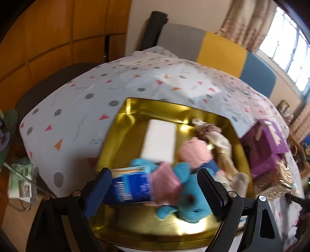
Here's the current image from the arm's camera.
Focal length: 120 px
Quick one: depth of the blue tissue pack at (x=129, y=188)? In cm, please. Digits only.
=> 15.0
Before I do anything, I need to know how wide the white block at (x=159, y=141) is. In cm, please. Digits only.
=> 6.2
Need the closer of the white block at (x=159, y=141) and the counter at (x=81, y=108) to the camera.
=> white block
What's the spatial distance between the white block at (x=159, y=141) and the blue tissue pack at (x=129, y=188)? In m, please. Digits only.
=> 0.109
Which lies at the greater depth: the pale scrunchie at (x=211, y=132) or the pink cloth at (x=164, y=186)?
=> pale scrunchie
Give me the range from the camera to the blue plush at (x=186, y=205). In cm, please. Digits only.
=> 13.1
